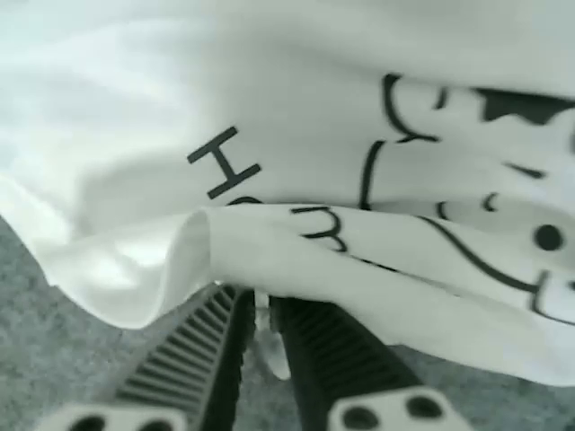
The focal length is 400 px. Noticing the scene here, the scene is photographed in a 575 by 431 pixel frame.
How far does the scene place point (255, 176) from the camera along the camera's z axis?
144mm

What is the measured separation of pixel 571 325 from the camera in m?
0.135

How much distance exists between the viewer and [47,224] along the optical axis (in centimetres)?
15.0

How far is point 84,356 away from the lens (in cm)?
16.3

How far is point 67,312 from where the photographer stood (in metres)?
0.155

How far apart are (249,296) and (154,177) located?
55 mm

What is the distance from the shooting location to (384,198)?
0.141m

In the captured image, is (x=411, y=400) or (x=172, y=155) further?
(x=172, y=155)

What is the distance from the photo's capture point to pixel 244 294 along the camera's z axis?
0.130 metres

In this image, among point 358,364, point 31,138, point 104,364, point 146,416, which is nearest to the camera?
point 146,416

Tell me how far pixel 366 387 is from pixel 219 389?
0.034m

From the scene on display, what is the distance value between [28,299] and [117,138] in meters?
0.070

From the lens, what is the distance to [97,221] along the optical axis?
151 mm

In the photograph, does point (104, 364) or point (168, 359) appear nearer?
point (168, 359)

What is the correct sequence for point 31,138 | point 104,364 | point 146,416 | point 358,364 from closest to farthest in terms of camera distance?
1. point 146,416
2. point 358,364
3. point 31,138
4. point 104,364

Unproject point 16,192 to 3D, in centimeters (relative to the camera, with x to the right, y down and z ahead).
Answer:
(-9.6, -0.8, 14.5)

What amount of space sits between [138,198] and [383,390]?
0.105 meters

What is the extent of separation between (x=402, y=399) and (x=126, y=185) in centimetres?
11.4

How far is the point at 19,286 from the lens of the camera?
150mm

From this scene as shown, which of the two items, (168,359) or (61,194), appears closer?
(168,359)

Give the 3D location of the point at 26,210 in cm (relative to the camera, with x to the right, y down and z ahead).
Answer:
(-9.4, -0.2, 14.8)

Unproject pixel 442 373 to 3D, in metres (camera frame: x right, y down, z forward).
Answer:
(0.067, 0.067, 0.174)

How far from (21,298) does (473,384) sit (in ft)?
0.612
